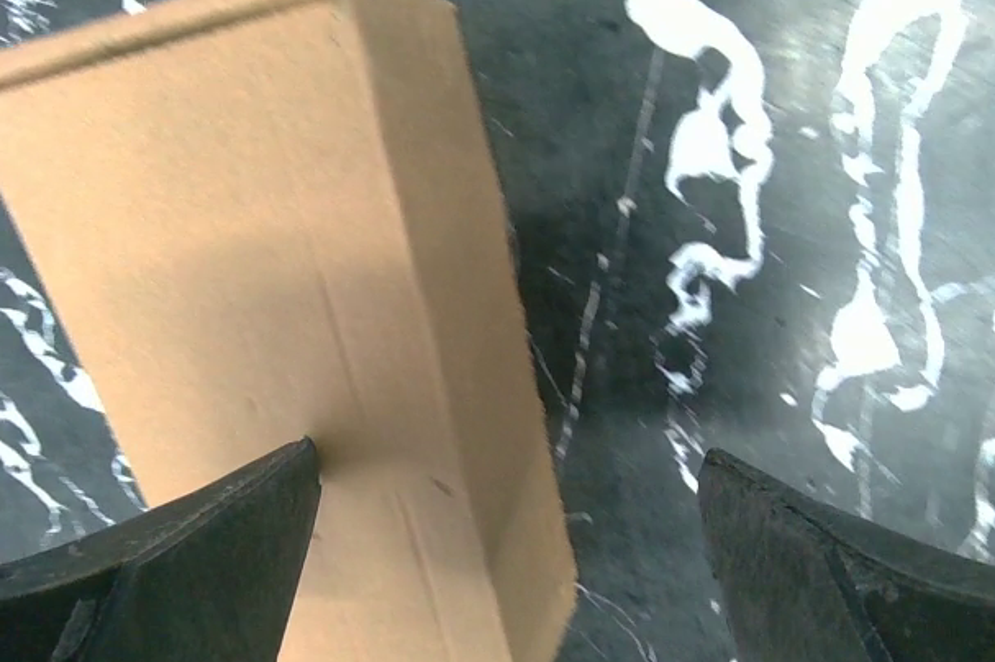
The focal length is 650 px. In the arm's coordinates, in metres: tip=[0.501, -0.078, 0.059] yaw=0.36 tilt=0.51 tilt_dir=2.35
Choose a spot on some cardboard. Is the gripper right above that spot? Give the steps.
Cardboard: at (249, 187)
Going straight down, the gripper lands at: (518, 432)
Gap right in the image ≈ -0.046 m
Gap up in the image ≈ 0.061 m
Image right, in the arm's axes = (cos(yaw), sin(yaw)) = (cos(0.36), sin(0.36)) = (0.936, 0.352)
Image up, in the arm's axes = (-sin(yaw), cos(yaw)) = (-0.352, 0.936)
Move = gap right * image right + gap up * image up = -0.046 * (0.936, 0.352) + 0.061 * (-0.352, 0.936) = (-0.065, 0.041) m
Goal = tip + move = (0.501, -0.078) + (-0.065, 0.041) = (0.436, -0.037) m
Distance to move = sqrt((-0.065)^2 + 0.041^2) = 0.077 m
Lined up (within 0.02 m)? 0.077 >= 0.02, so no
